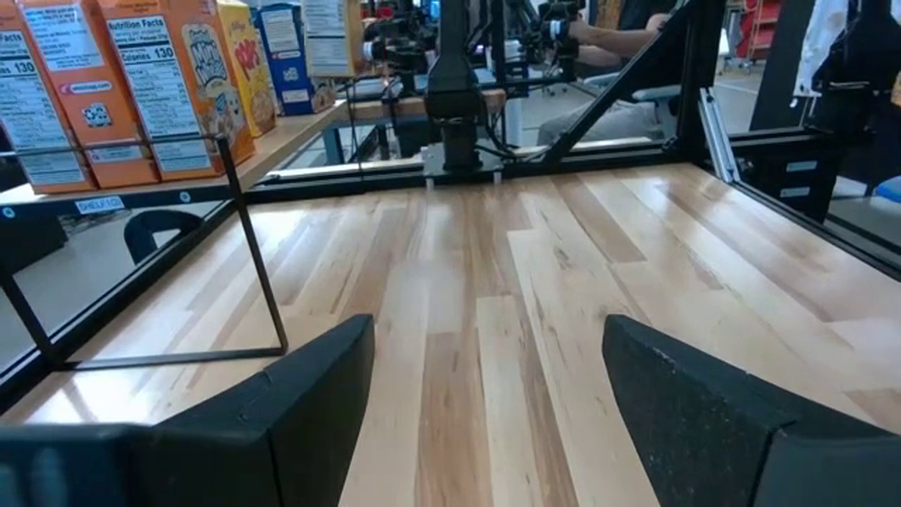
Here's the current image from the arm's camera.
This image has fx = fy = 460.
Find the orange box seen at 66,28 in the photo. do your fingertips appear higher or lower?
lower

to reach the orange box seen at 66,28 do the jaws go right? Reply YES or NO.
NO

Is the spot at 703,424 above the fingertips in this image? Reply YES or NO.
NO

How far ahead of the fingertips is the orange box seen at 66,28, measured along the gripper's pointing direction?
21.2 centimetres

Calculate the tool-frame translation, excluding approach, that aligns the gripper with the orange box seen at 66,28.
left by 24.9 centimetres, then up by 9.3 centimetres

